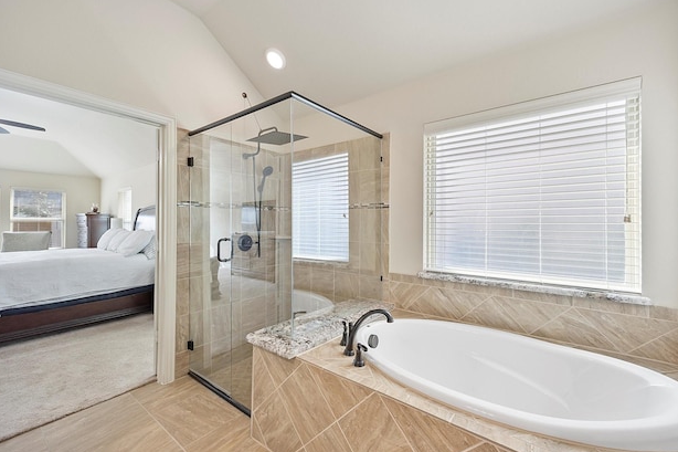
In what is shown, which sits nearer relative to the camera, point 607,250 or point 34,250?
point 607,250

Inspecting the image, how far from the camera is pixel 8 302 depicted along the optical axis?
306cm

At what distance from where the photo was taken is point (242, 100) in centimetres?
274

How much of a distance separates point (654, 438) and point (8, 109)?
6454 mm

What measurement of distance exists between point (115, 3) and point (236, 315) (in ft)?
7.45

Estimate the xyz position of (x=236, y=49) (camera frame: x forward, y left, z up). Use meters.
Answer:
(2.53, 0.87, 1.50)

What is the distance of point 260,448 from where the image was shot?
5.34ft

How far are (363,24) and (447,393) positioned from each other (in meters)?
2.21

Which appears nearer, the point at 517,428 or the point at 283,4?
the point at 517,428

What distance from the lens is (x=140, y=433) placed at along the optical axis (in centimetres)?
173

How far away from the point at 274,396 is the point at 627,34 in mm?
2628

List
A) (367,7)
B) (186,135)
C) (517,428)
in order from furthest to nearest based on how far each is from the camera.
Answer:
1. (186,135)
2. (367,7)
3. (517,428)

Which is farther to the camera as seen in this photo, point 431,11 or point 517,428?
point 431,11

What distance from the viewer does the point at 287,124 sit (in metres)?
1.91

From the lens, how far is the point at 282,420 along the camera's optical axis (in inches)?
60.5

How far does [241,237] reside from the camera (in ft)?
7.58

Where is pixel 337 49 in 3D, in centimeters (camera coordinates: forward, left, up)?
(226, 1, 134)

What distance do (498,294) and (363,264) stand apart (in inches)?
40.0

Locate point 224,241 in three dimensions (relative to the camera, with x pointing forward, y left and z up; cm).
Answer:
(235, 90, -12)

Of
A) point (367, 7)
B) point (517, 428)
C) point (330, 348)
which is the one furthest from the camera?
point (367, 7)

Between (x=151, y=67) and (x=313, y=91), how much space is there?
1224 millimetres

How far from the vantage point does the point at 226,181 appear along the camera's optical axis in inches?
92.1

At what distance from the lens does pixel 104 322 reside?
3.72m
